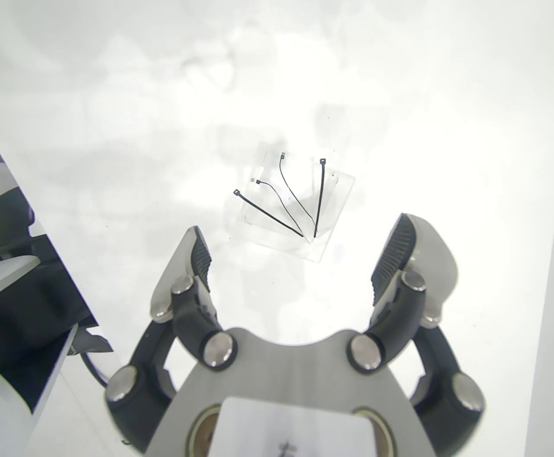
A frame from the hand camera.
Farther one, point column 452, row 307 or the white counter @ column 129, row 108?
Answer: point column 452, row 307
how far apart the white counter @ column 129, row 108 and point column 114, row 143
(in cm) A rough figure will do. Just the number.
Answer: 4
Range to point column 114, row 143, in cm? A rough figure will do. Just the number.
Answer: 20
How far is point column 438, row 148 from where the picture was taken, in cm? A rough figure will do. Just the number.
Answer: 21
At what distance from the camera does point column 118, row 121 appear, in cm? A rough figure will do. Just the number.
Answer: 19
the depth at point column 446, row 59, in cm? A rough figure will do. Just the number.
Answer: 19
